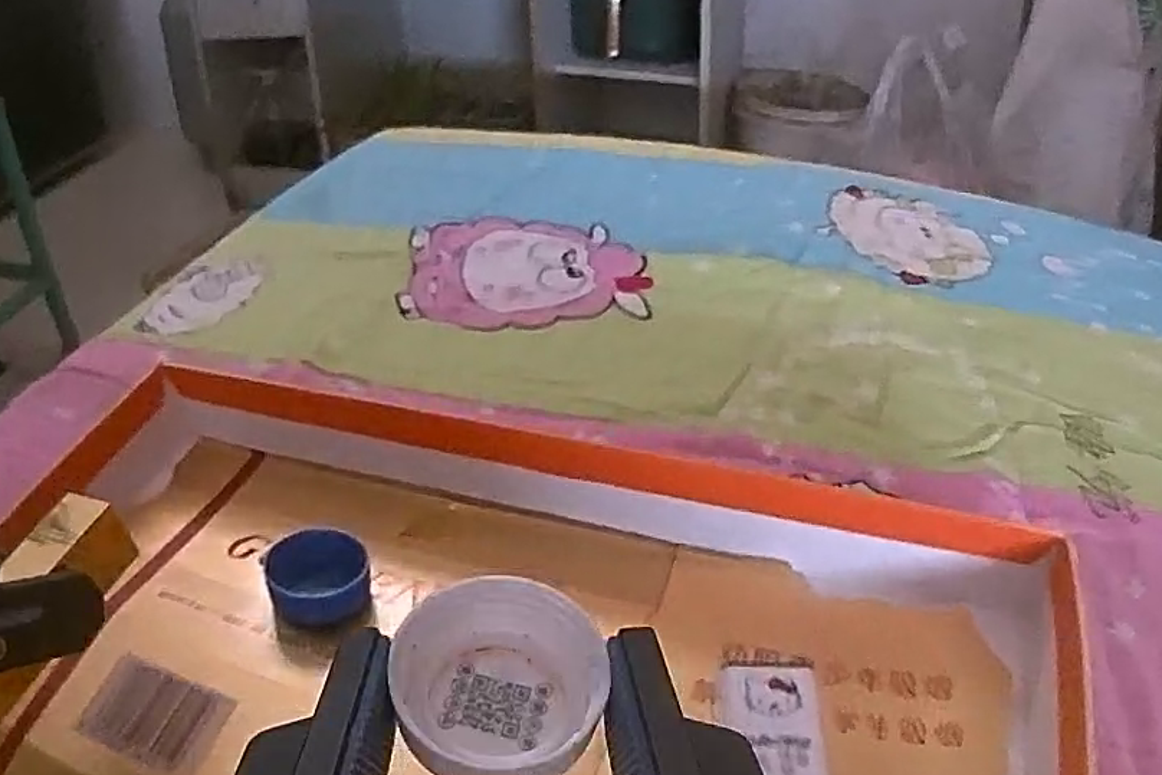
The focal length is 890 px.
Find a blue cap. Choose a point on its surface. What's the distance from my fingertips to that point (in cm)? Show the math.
Where the fingertips would meet: pixel (514, 669), depth ≈ 12.9 cm
Blue cap: pixel (318, 571), depth ≈ 25.2 cm
Ahead = object depth − fingertip depth = 25.2 − 12.9 = 12.3 cm
Right of the fingertips ≈ -5.6 cm
Down from the fingertips ≈ 0.6 cm
Distance = √(ahead² + right² + down²) = √(12.3² + (-5.6)² + 0.6²) = 13.5 cm
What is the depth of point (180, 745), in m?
0.211
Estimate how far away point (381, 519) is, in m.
0.277
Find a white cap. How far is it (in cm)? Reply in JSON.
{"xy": [502, 669], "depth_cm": 12.2}
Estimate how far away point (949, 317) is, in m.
0.357
